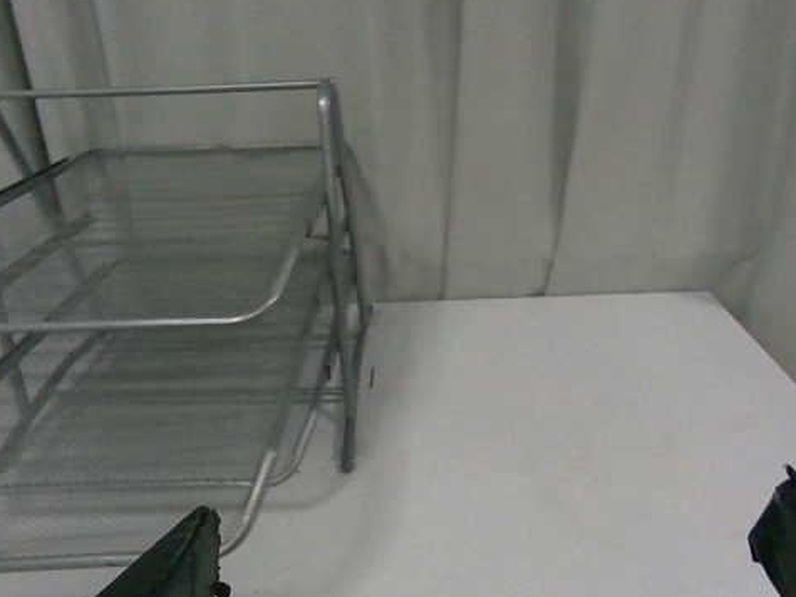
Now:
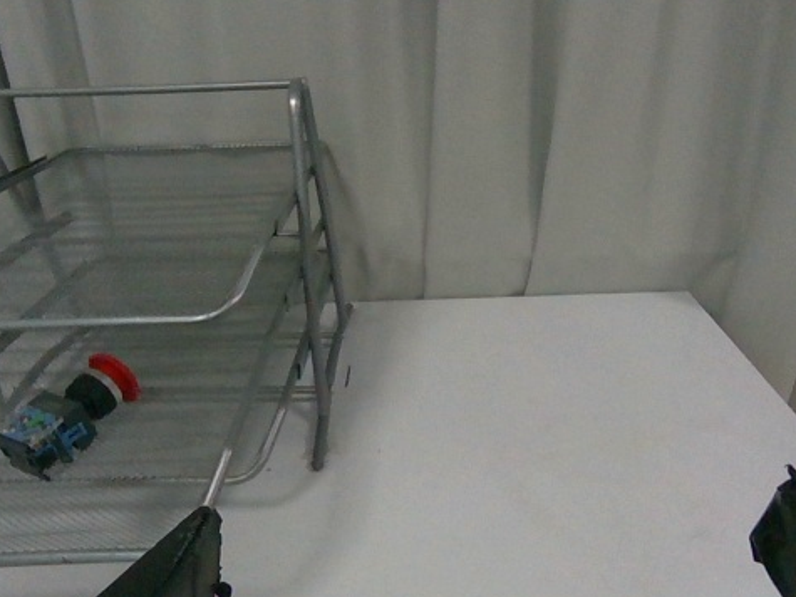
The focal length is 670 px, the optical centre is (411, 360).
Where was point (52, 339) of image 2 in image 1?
[76, 341]
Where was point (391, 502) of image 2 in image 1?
[421, 504]
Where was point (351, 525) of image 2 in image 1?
[382, 528]
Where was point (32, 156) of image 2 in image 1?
[53, 158]
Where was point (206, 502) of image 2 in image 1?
[249, 503]
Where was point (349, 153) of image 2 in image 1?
[371, 153]
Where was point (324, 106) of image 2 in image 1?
[347, 107]
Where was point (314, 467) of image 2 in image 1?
[343, 469]
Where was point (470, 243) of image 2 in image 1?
[491, 244]
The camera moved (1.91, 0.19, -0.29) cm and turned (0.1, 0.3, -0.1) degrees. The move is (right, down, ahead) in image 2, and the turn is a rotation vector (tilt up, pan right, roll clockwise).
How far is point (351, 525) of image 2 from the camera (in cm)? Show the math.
Same point in image 1: (382, 528)
Lens distortion: small
With the camera's turn undone = (382, 528) rotated by (-0.1, -0.3, 0.1) degrees = (378, 529)
Disparity in x = 378 − 351 = 27 px
Pixels from centre = 378 − 411 = -33 px
Depth = (focal length × move right − pixels from centre × move ahead) ÷ disparity = (670 × 1.91 − (-33) × (-0.29)) ÷ 27 = (1279.7 − 9.57) ÷ 27 = 1270.13 ÷ 27 = 47.0 cm
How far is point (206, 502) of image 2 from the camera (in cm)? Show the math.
Same point in image 1: (249, 503)
Lens distortion: small
With the camera's turn undone = (249, 503) rotated by (-0.1, -0.3, 0.1) degrees = (245, 504)
Disparity in x = 245 − 206 = 39 px
Pixels from centre = 245 − 411 = -166 px
Depth = (focal length × move right − pixels from centre × move ahead) ÷ disparity = (670 × 1.91 − (-166) × (-0.29)) ÷ 39 = (1279.7 − 48.14) ÷ 39 = 1231.56 ÷ 39 = 31.6 cm
